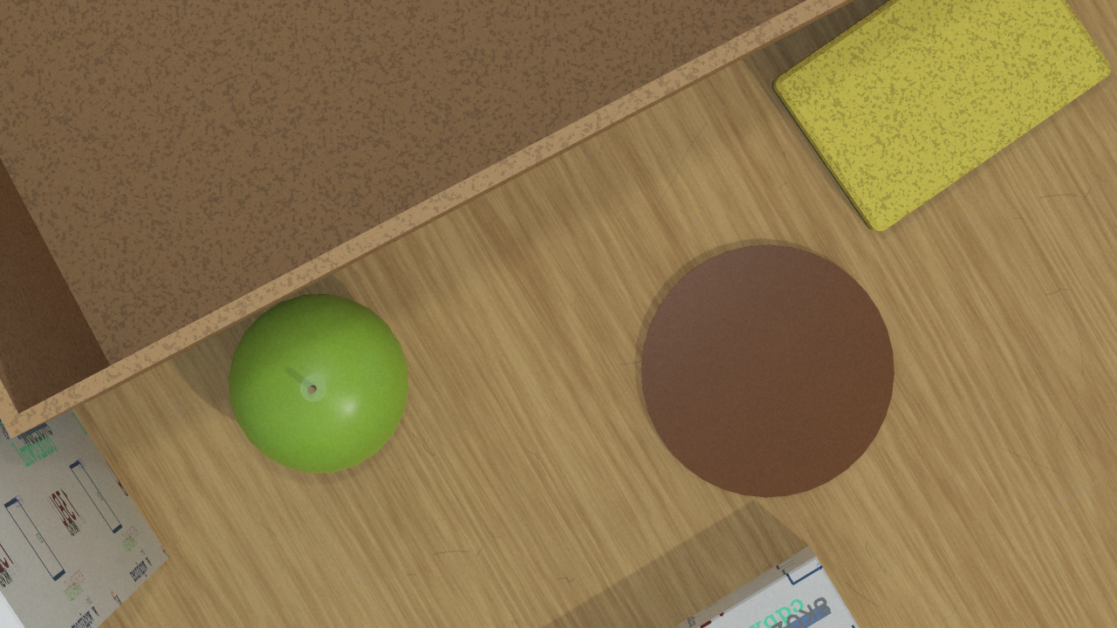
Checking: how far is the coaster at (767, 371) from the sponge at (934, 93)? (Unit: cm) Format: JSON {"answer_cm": 12}
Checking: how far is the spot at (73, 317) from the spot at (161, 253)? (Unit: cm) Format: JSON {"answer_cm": 4}
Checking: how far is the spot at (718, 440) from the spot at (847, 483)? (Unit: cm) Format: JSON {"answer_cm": 5}
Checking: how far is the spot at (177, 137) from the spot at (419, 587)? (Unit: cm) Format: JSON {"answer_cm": 18}
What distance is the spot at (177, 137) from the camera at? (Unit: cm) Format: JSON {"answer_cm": 124}
